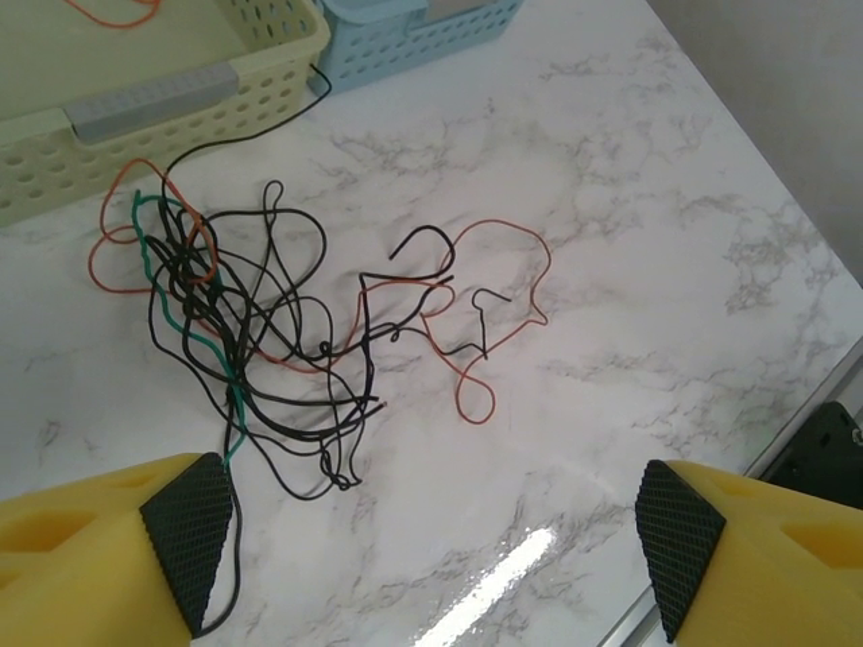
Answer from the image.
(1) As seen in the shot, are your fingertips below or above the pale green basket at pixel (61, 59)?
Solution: The fingertips appear below the pale green basket at pixel (61, 59) in the shot.
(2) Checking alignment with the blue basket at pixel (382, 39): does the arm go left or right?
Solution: Left, no doubt.
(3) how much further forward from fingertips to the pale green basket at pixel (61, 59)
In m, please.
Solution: Something like 0.28m.
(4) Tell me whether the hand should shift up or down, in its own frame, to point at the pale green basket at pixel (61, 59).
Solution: To aim directly at the pale green basket at pixel (61, 59), the end effector must shift, in its own frame, up.
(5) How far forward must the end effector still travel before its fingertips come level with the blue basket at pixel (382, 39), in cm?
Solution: Still 33cm.
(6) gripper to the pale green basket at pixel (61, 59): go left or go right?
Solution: For the pale green basket at pixel (61, 59), it's left.
